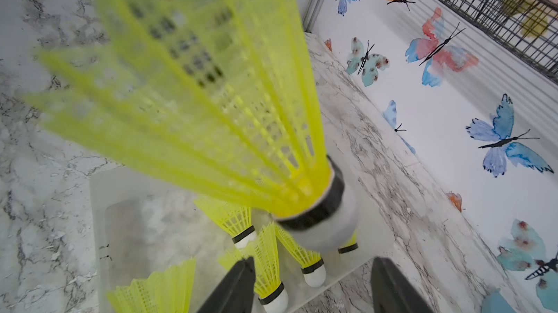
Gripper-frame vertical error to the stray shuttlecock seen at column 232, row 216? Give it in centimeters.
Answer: 8.5 cm down.
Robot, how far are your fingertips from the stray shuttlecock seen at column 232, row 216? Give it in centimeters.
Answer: 16.8 cm.
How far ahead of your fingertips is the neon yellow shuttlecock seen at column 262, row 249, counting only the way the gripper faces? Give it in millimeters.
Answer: 95 mm.
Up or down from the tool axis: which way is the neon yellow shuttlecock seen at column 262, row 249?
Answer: Down.
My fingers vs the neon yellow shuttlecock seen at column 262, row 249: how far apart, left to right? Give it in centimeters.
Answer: 4.4 cm left.
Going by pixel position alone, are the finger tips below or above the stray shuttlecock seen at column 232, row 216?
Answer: Below.
